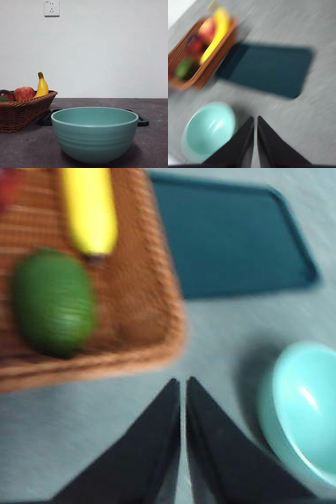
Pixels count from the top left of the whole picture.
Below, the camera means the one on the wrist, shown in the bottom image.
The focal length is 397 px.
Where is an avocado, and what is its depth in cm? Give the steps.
Location: (55, 301)
Endpoints: (11, 302), (96, 302)
Apparent size = 96 - 11 = 85 px
Real size ≈ 5.8 cm
Distance = focal length * real size / apparent size = 397 * 5.8 / 85 = 27.1 cm
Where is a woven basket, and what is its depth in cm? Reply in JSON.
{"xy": [150, 345], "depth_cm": 29.6}
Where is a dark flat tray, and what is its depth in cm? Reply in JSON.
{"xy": [225, 237], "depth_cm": 47.5}
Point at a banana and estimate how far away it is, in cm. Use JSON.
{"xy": [88, 169], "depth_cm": 35.3}
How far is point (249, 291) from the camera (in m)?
0.450
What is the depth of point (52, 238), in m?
0.353
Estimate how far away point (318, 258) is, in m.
0.545
